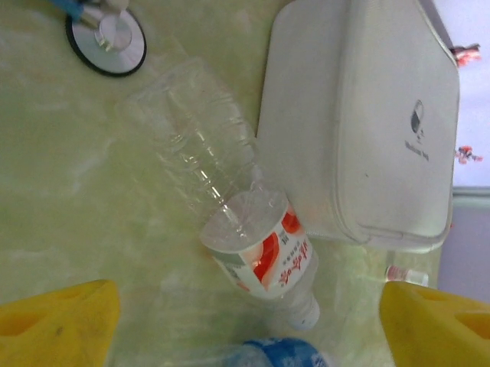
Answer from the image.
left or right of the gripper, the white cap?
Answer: Right.
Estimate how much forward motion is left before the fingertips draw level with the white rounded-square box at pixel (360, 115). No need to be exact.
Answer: Roughly 14 cm.
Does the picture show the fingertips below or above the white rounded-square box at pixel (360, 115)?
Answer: Below.
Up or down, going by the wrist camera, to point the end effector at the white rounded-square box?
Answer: Up.
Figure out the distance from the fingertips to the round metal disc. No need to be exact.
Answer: Roughly 16 cm.
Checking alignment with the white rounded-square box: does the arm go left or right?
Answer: Right.
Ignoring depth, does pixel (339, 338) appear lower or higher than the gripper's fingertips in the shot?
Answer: Lower.
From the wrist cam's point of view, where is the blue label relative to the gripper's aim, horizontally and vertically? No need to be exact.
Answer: Right: 3 cm, then down: 16 cm.
